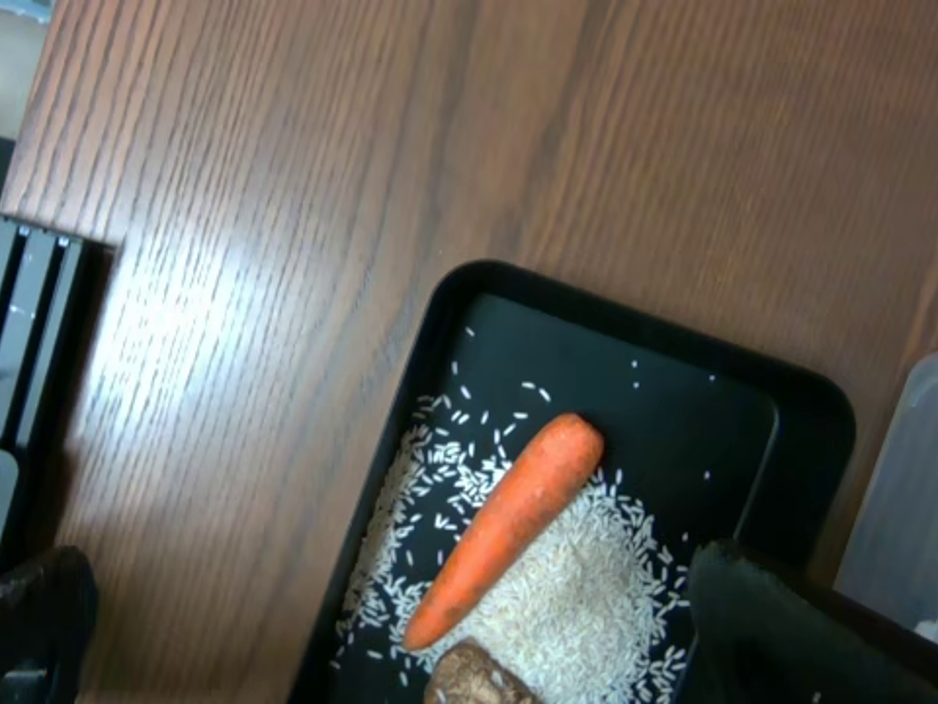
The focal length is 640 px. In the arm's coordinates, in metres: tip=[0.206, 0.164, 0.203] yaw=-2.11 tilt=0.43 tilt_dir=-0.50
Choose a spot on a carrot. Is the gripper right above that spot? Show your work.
Carrot: at (538, 487)
Where the gripper would land: (399, 418)
Error right in the image ≈ 0.062 m
Error up in the image ≈ -0.028 m
Image right, in the arm's axes = (cos(yaw), sin(yaw)) = (cos(-2.11), sin(-2.11)) = (-0.513, -0.858)
Image up, in the arm's axes = (-sin(yaw), cos(yaw)) = (0.858, -0.513)
Move = error right × image right + error up × image up = 0.062 × (-0.513, -0.858) + (-0.028) × (0.858, -0.513) = (-0.056, -0.039) m
Target = tip + move = (0.206, 0.164) + (-0.056, -0.039) = (0.150, 0.125) m
Distance to move = √((-0.056)² + (-0.039)²) = 0.068 m
Lined up (within 0.02 m)? 0.068 ≥ 0.02, so no
